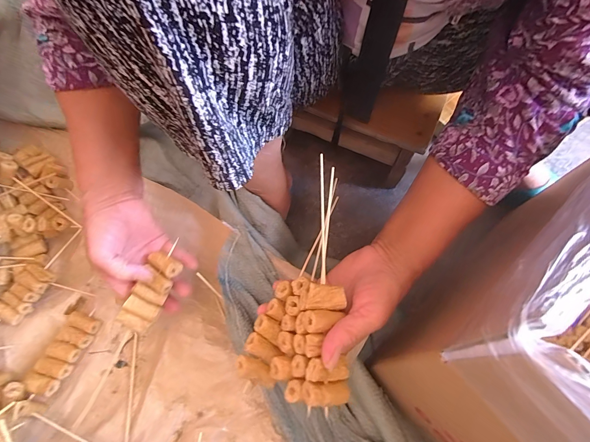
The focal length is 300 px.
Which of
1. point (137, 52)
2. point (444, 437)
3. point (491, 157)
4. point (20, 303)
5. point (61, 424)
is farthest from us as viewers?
point (20, 303)

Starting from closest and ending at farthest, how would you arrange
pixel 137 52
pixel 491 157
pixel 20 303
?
1. pixel 137 52
2. pixel 491 157
3. pixel 20 303

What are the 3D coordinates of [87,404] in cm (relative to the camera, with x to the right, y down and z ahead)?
(-26.5, 23.4, 38.3)

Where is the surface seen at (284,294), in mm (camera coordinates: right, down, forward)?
(-10, 75, 307)

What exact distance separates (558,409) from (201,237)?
410 millimetres

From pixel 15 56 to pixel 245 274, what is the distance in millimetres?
450

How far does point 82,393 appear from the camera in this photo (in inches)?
15.30

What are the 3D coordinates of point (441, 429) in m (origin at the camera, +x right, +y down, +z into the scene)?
(0.140, 0.199, 0.287)

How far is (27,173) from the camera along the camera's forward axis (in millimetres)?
473

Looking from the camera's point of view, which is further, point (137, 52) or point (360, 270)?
point (360, 270)

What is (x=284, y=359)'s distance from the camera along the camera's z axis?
0.916 ft

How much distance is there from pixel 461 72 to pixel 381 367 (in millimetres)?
351

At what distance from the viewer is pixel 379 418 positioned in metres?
0.337

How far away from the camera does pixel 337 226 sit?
20.27 inches

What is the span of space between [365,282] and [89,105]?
1.058ft

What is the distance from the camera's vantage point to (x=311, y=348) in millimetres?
255

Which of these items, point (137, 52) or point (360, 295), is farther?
point (360, 295)

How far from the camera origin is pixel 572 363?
0.109m

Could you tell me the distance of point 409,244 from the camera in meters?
0.285

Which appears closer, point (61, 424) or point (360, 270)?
point (360, 270)

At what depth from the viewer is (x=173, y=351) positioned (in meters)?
0.394

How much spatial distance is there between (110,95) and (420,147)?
39.9 cm

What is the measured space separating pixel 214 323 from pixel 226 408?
0.341 ft
